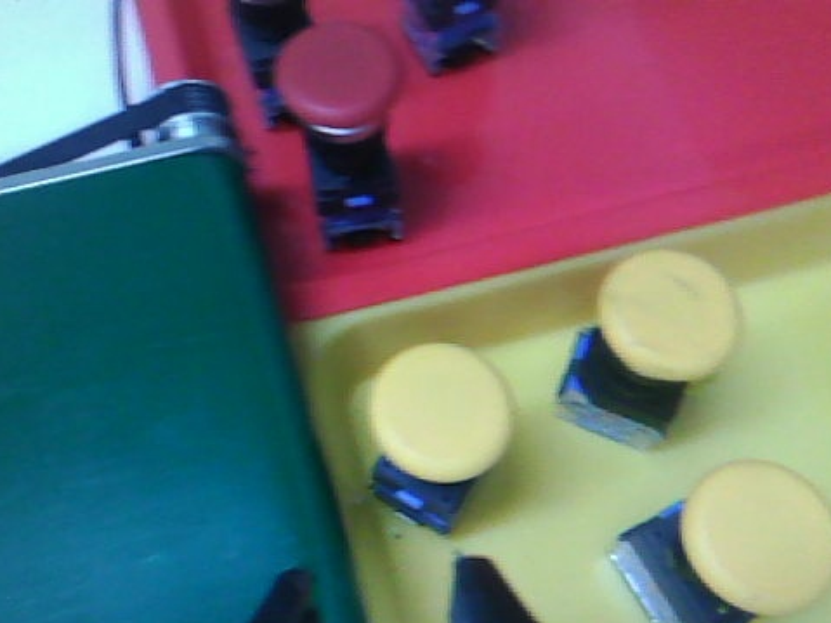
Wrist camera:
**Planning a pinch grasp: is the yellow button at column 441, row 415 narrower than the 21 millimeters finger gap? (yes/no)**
no

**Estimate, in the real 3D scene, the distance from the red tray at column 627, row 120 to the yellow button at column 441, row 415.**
187 millimeters

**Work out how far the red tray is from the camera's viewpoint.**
342 millimeters

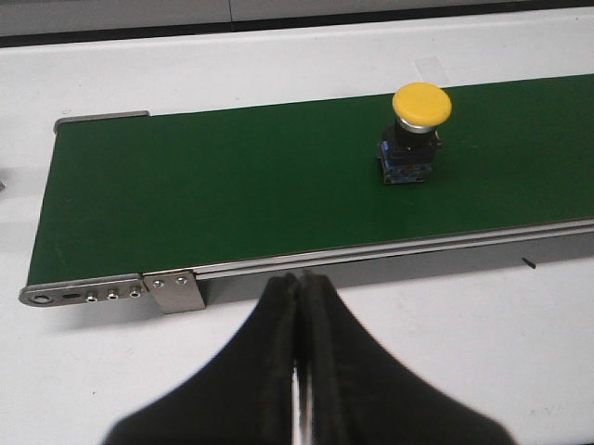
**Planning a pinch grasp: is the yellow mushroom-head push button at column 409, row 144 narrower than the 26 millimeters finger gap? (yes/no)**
no

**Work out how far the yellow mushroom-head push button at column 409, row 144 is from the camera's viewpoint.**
318 millimeters

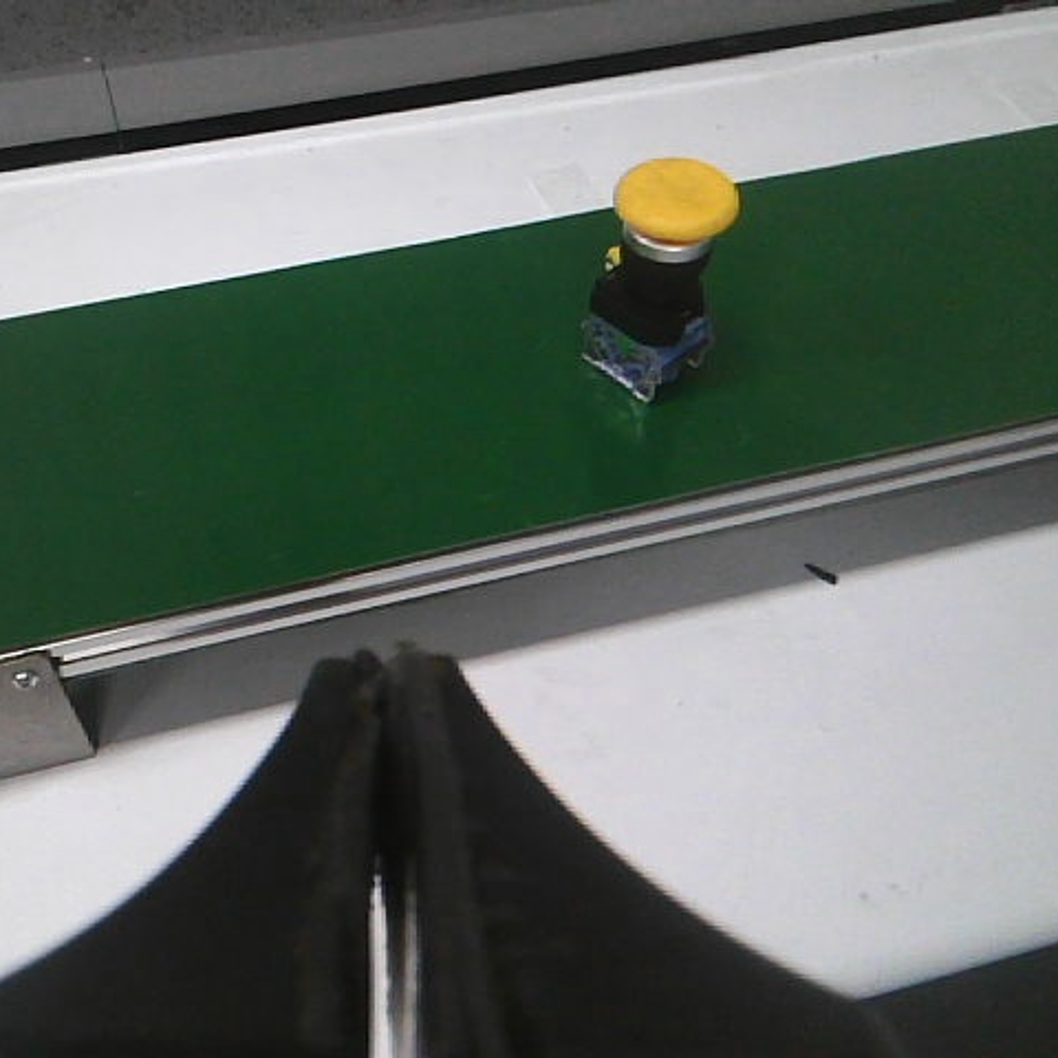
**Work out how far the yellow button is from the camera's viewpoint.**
326 millimeters

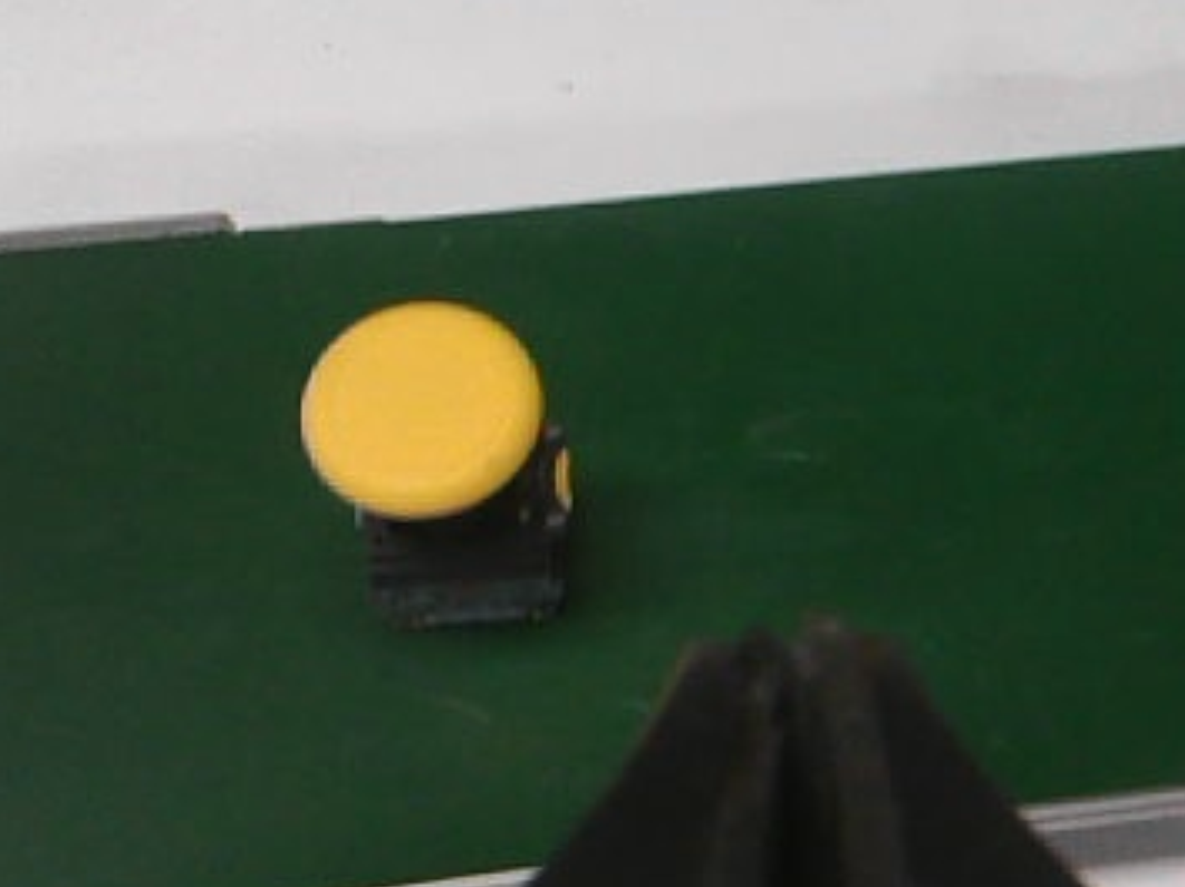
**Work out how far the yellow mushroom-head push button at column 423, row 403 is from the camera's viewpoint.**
286 millimeters

